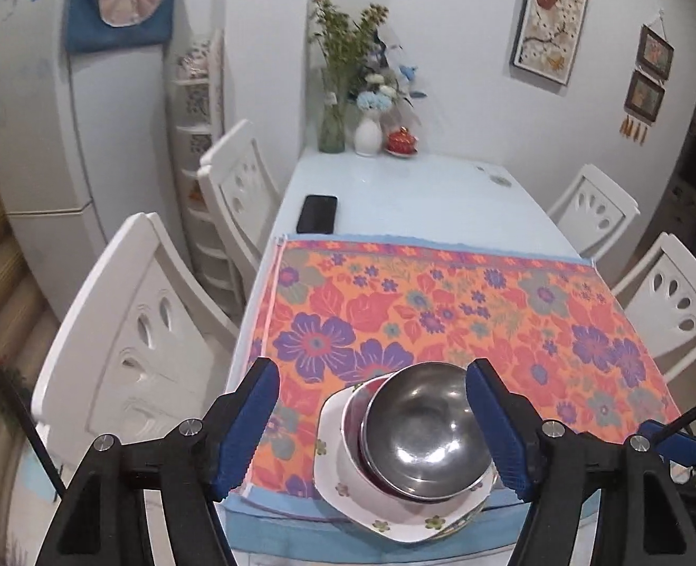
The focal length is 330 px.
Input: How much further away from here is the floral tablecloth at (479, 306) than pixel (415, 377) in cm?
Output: 26.5 cm
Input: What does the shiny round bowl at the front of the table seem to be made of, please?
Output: Shiny metal, likely stainless steel
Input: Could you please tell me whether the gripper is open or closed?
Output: The gripper is open.
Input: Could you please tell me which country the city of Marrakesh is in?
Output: Marrakesh is in Morocco.
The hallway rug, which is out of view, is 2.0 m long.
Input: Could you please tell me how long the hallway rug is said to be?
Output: 2.0 m
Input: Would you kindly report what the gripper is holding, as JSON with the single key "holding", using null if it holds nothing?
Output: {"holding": null}
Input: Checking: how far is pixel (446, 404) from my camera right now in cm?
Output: 26.0 cm
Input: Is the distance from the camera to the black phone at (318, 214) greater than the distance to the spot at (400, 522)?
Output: yes
